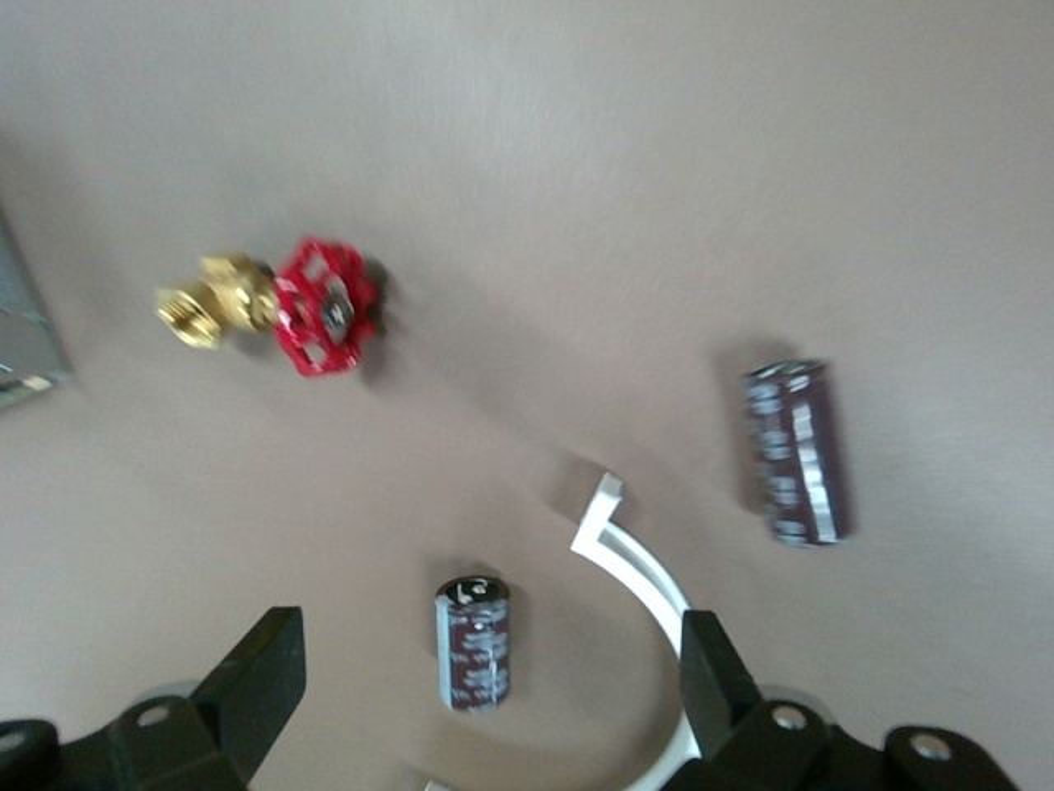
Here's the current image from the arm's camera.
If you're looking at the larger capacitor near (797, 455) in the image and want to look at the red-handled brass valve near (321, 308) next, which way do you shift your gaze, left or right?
Left
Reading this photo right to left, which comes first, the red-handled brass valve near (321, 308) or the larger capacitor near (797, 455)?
The larger capacitor
